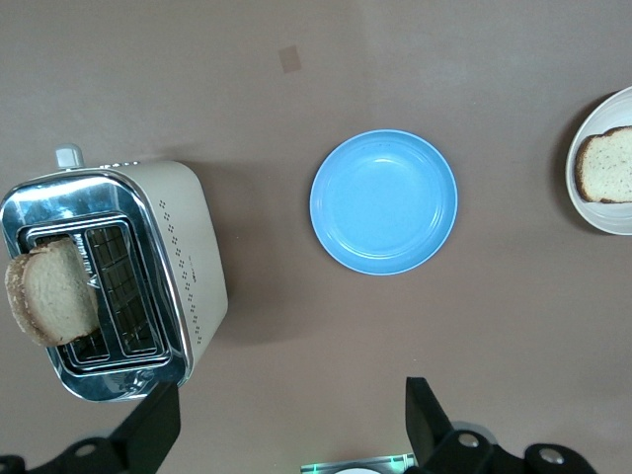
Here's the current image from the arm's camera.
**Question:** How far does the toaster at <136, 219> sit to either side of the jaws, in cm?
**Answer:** 16.5 cm to the left

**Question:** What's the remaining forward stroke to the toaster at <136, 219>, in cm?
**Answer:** 20.8 cm

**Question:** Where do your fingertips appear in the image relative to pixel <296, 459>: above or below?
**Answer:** above

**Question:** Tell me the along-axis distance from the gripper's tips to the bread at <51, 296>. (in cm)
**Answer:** 19.8 cm

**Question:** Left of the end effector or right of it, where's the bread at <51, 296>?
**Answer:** left

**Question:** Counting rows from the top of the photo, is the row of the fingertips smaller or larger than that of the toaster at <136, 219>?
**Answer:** larger

